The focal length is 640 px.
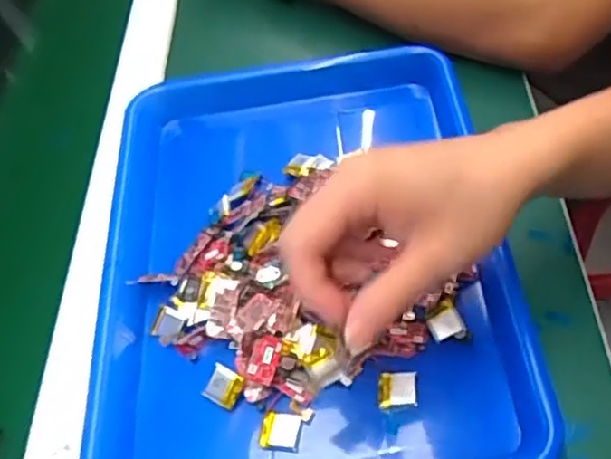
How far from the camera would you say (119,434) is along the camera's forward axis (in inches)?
15.09

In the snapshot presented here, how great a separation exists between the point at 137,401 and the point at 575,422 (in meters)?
0.251

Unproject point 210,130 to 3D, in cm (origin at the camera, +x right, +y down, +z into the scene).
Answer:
(-7.1, -7.8, 51.9)

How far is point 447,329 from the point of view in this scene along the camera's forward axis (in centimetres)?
37.7

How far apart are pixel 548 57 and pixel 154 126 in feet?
1.012

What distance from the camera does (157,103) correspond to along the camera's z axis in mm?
506

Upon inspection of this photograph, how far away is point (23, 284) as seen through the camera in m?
0.702

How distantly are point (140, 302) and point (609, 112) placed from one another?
0.981ft

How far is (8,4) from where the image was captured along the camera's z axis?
1.179 meters

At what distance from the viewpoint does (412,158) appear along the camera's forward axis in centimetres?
28.4

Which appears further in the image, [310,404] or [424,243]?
[310,404]

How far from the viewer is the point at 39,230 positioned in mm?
715

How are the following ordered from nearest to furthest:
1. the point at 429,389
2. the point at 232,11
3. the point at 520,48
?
the point at 429,389 → the point at 520,48 → the point at 232,11

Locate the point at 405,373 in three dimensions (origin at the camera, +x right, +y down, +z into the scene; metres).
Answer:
(0.059, 0.083, 0.371)

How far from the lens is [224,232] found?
43.3cm

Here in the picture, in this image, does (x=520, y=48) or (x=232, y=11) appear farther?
(x=232, y=11)

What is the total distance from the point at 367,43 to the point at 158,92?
0.181m

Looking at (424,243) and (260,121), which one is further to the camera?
(260,121)

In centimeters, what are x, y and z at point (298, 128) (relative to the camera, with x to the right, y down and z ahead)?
(-0.4, -8.2, 52.0)

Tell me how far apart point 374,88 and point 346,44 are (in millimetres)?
83

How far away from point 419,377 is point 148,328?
0.170m

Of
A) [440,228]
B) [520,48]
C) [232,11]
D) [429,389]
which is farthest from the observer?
[232,11]

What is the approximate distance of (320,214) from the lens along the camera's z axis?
0.279m
